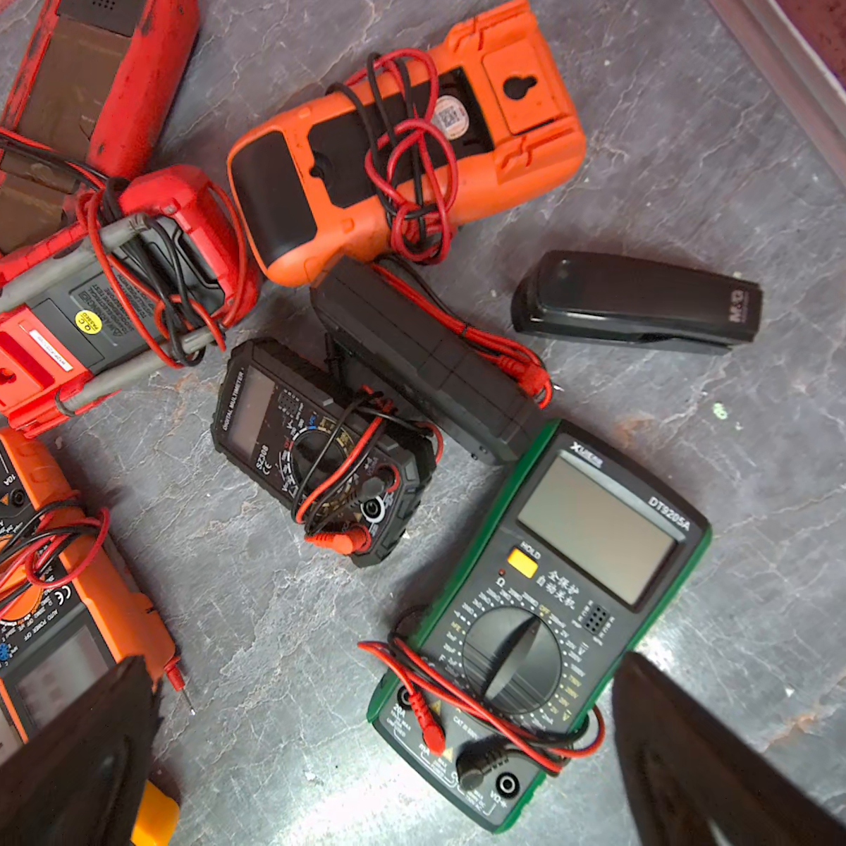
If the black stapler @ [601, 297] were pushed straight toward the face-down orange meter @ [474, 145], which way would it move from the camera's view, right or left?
Left
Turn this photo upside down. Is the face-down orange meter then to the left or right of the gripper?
Left
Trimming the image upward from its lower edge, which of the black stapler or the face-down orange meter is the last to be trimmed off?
The face-down orange meter
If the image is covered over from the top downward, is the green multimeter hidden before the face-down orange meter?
No
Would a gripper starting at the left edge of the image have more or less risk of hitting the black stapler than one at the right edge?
Less
